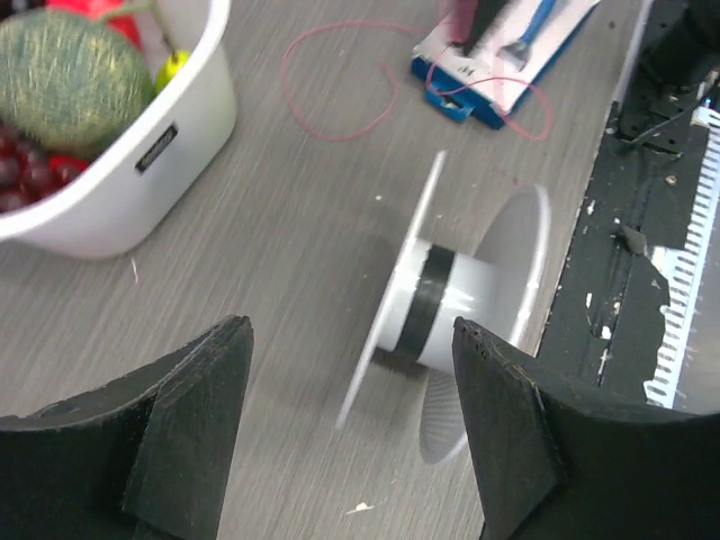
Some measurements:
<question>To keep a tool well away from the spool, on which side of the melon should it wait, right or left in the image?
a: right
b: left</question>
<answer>b</answer>
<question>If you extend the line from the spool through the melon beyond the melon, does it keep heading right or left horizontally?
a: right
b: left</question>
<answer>b</answer>
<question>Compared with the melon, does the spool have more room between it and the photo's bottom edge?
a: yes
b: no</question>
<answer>b</answer>
